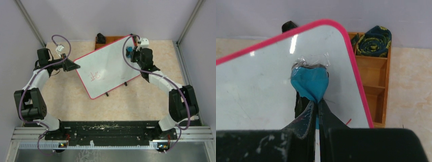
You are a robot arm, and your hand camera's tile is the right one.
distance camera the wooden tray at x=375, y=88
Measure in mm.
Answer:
338 mm
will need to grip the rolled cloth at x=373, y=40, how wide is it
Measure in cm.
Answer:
8.4 cm
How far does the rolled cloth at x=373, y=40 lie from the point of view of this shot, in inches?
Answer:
16.2 in
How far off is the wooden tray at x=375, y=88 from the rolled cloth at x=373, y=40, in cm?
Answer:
15.2 cm
